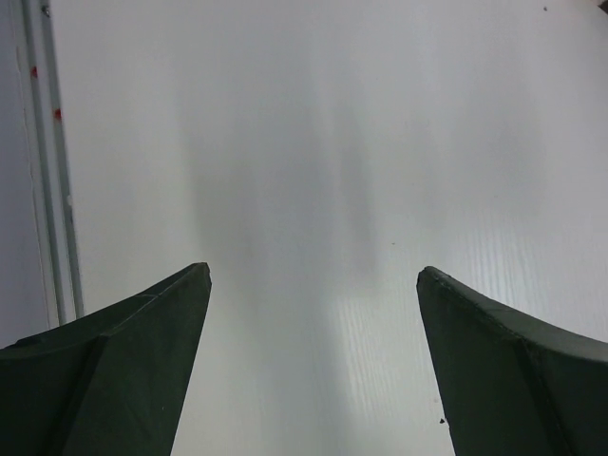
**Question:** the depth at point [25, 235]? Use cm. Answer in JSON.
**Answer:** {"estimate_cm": 34.0}

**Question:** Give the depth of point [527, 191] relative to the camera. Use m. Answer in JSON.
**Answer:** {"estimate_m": 0.311}

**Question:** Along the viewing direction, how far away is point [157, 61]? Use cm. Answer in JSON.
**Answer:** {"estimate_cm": 32.7}

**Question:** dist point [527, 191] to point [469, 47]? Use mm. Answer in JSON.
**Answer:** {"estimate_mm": 133}

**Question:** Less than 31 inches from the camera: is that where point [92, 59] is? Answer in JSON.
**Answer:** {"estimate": true}

